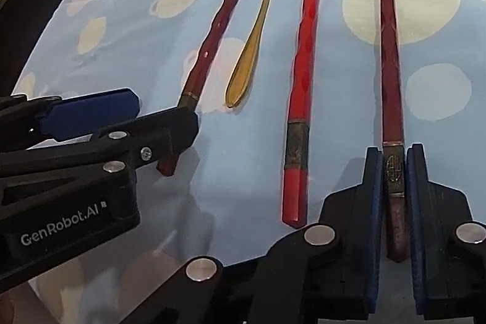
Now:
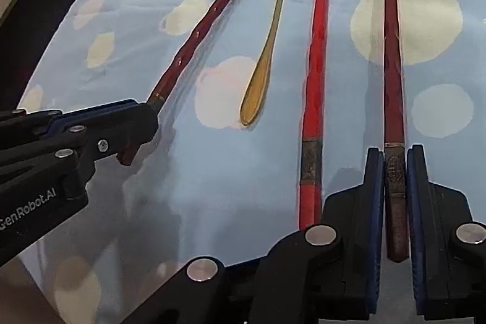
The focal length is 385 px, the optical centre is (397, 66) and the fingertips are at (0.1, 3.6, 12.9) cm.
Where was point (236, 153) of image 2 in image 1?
[220, 137]
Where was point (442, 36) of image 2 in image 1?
[438, 14]
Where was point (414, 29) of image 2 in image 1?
[410, 9]
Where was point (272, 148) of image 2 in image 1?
[258, 132]
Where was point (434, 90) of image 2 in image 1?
[429, 70]
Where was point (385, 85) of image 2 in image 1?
[383, 78]
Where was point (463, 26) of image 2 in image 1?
[460, 4]
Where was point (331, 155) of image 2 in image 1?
[319, 139]
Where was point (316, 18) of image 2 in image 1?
out of view
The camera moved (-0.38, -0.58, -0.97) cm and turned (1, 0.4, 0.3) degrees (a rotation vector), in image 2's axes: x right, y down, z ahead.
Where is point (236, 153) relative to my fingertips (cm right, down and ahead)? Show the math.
In image 1: (220, 137)
Lens distortion: too large to triangulate
Depth by eye ~ 15.9 cm
Right of the camera ~ -7.2 cm
Down from the camera ~ 3.9 cm
Offset = (right, down, depth) - fingertips = (-7.2, 3.9, 15.9) - (0.1, 3.6, 12.9) = (-7.3, 0.3, 3.0) cm
Between the fingers? no
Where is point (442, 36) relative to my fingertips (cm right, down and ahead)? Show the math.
In image 1: (438, 14)
Lens distortion: small
With the camera's turn undone = (438, 14) rotated by (-1, -0.4, -0.3) degrees = (435, 21)
Disparity in y = 21 - 36 = -15 px
Pixels from centre = 21 - 66 = -45 px
Depth = (focal length * move down - pixels from centre * move ahead) / disparity = (385 * (-0.58) - (-45) * (-0.97)) / (-15) = (-223.3 - 43.65) / (-15) = -266.95 / (-15) = 17.8 cm
Right of the camera = (x - centre x) * depth / focal length = (442 - 397) * 17.8 / 385 = 2.1 cm
Down from the camera = (y - centre y) * depth / focal length = (36 - 66) * 17.8 / 385 = -1.4 cm
Offset = (right, down, depth) - fingertips = (2.1, -1.4, 17.8) - (0.1, 3.6, 12.9) = (2.0, -5.0, 4.9) cm
Between the fingers? no
